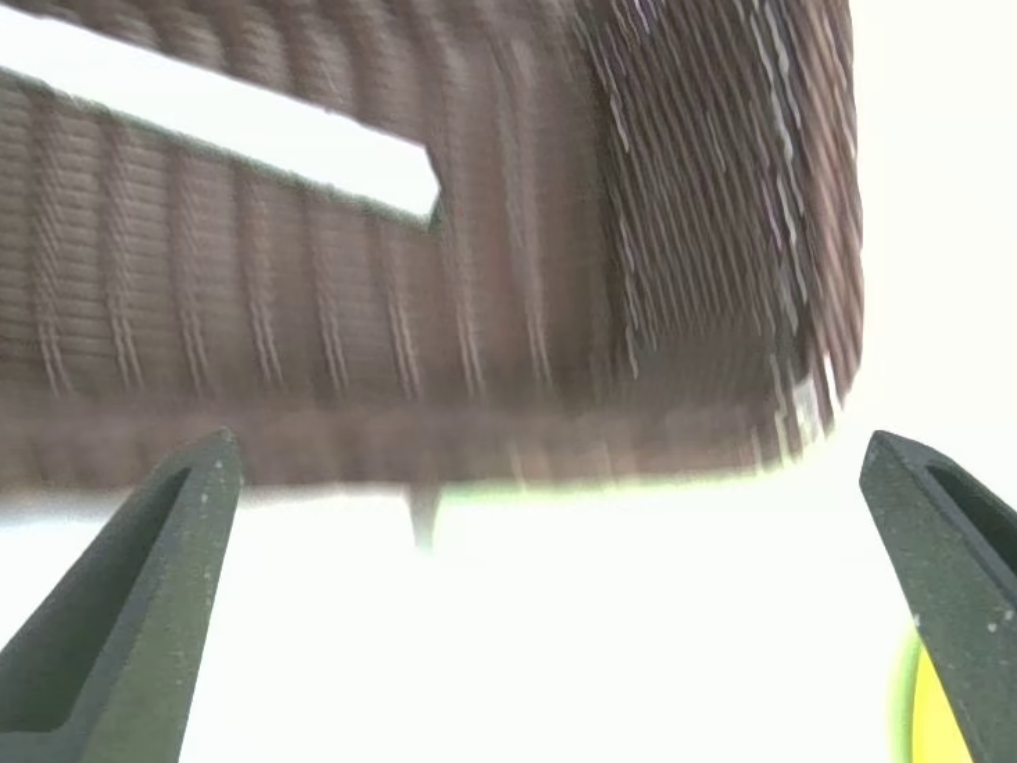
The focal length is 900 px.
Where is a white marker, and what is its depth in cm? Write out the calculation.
Position in the image: (194, 108)
Endpoints: (182, 141), (207, 70)
Size in pixels = sqrt((207 - 182)**2 + (141 - 70)**2) = 75 px
True size ~ 2.6 cm
Distance = focal length * true size / size in pixels = 900 * 2.6 / 75 = 31.2 cm
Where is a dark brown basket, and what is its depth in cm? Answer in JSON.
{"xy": [680, 230], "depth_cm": 27.0}
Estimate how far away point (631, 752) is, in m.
0.291
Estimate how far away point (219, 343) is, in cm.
28.5
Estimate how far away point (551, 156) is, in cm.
31.2
